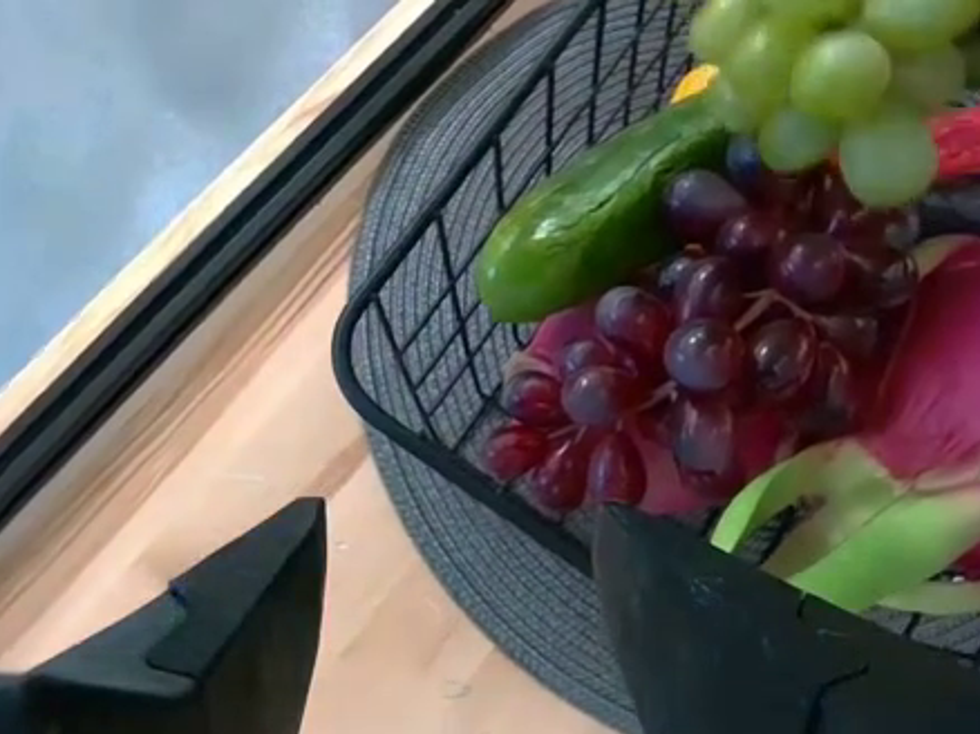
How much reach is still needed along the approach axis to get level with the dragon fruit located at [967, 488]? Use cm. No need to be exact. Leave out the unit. 5
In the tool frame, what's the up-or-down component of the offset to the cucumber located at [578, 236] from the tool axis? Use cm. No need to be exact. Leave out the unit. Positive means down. -3
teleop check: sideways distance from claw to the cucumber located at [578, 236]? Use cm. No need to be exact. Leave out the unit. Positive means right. 4
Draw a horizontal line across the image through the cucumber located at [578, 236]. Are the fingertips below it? yes
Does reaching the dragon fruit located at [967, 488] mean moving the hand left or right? right
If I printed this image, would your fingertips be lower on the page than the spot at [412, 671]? no
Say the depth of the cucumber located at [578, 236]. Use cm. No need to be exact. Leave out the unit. 21
